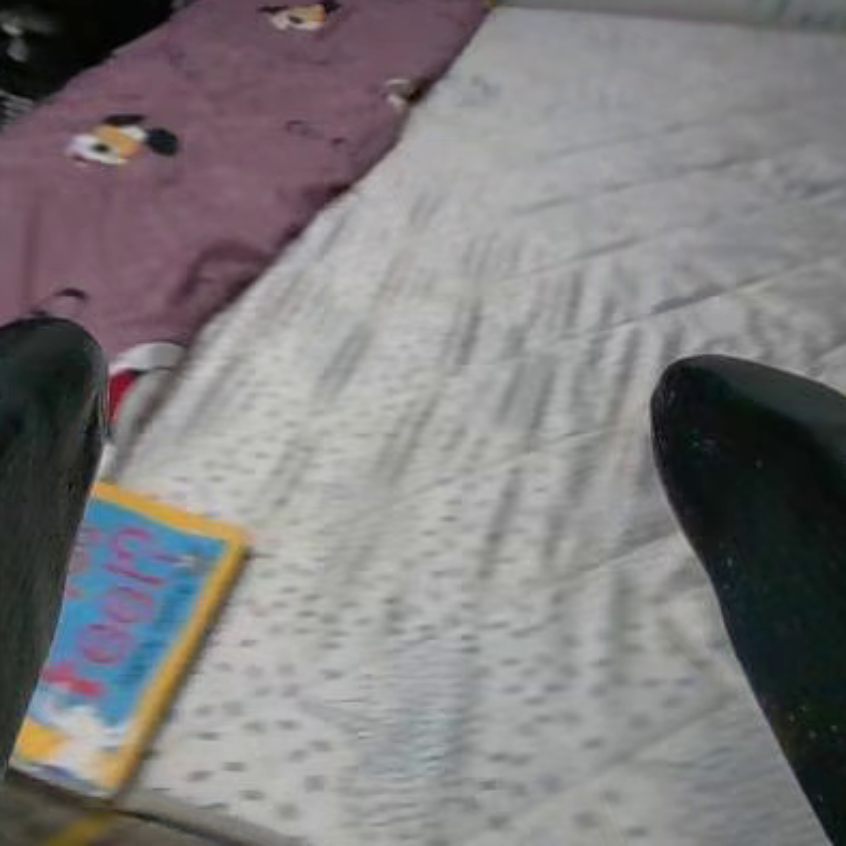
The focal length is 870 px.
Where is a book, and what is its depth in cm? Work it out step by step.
Location: (125, 632)
Endpoints: (74, 791), (176, 506)
Span in pixels = √((176 - 74)² + (791 - 506)²) = 303 px
Physical span ≈ 16.9 cm
Distance from the camera = focal length × physical span / span in pixels = 870 × 16.9 / 303 = 48.5 cm
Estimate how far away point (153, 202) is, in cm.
83.0
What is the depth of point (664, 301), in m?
0.724
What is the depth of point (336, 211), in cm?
86.0
